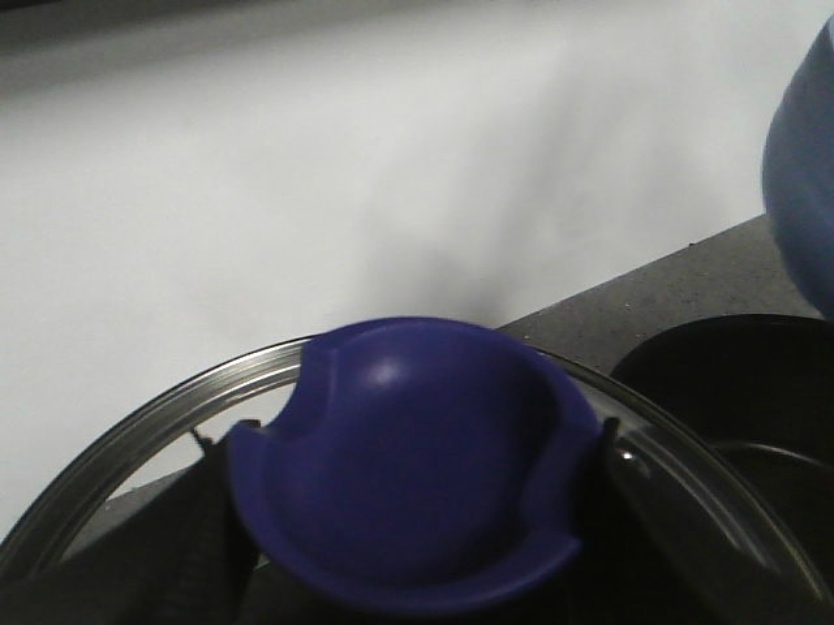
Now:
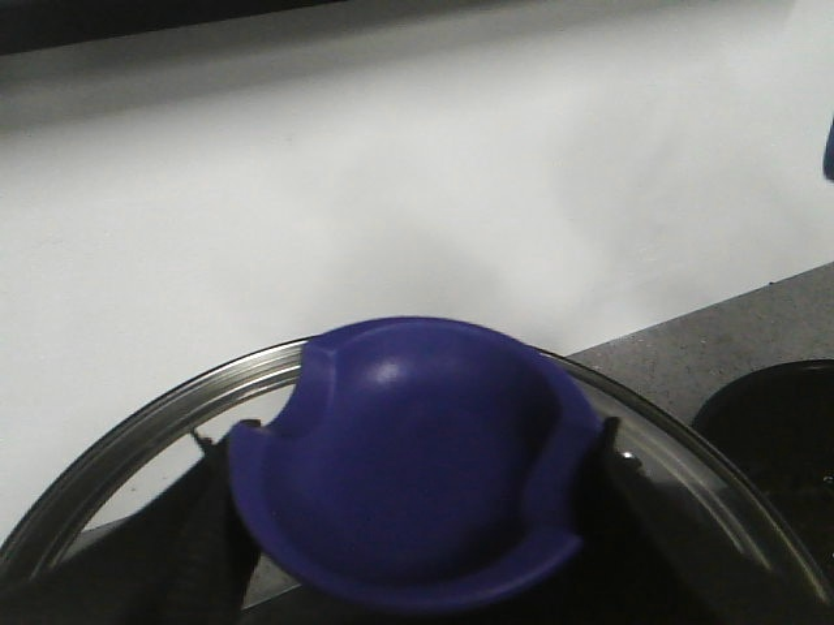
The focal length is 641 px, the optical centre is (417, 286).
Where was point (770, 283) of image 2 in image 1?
[690, 244]
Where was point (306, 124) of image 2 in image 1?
[209, 108]
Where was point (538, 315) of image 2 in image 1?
[468, 290]
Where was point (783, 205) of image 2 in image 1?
[698, 168]
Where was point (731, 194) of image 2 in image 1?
[647, 160]
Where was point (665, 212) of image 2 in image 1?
[584, 182]
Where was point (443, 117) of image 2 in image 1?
[354, 96]
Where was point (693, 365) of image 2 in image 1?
[619, 328]
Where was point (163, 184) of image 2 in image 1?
[58, 177]
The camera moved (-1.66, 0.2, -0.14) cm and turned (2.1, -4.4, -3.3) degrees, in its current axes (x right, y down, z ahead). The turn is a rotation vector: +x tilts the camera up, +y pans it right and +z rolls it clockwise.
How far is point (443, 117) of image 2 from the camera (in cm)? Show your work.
Same point in image 1: (354, 96)
Lens distortion: small
With the camera's turn undone = (354, 96) rotated by (-2.1, 4.4, 3.3) degrees = (414, 120)
Disparity in x = 414 - 443 = -29 px
Pixels from centre = 414 - 417 = -3 px
Depth = (focal length × move right - pixels from centre × move ahead) / disparity = (641 × (-1.66) - (-3) × (-0.14)) / (-29) = (-1064.06 - 0.42) / (-29) = -1064.48 / (-29) = 36.7 cm
